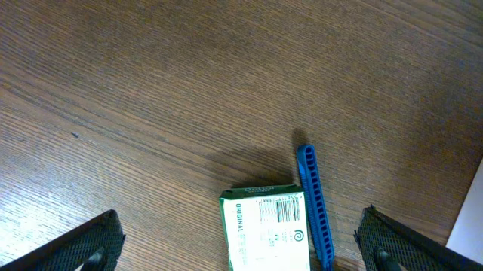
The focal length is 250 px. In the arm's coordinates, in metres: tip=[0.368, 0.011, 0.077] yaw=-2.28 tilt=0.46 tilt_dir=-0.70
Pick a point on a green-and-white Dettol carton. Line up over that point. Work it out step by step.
Green-and-white Dettol carton: pixel (264, 217)
Spot straight below the gripper: (241, 181)
Offset right in the picture ≈ 0.014 m
Offset up in the picture ≈ -0.018 m
Picture right, in the arm's axes = (cos(yaw), sin(yaw)) = (cos(-2.28), sin(-2.28)) = (-0.651, -0.759)
Picture up, in the arm's axes = (-sin(yaw), cos(yaw)) = (0.759, -0.651)
Move = offset right × picture right + offset up × picture up = 0.014 × (-0.651, -0.759) + (-0.018) × (0.759, -0.651) = (-0.023, 0.001) m
New position = tip + move = (0.368, 0.011) + (-0.023, 0.001) = (0.345, 0.012) m
Length of the move = √((-0.023)² + 0.001²) = 0.023 m
Lined up before the move (within 0.02 m)? 0.023 ≥ 0.02, so no
